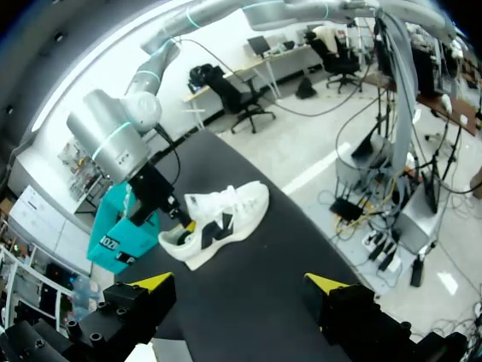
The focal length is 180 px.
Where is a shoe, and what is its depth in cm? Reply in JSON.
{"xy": [226, 216], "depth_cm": 39.5}
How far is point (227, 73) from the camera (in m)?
2.360
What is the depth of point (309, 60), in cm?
286.5
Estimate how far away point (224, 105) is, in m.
2.084
